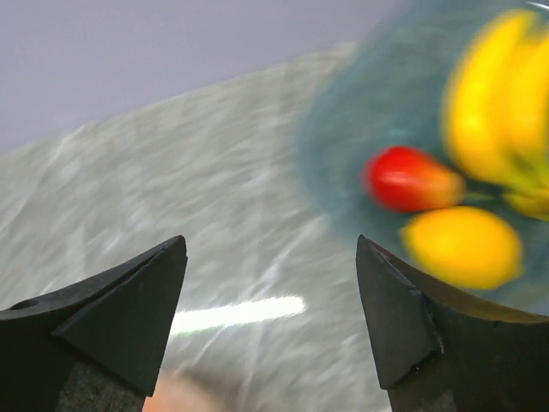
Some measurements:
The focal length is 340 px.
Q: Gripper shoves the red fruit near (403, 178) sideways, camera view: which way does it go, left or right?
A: right
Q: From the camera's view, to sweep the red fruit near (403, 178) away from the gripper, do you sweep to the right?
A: yes
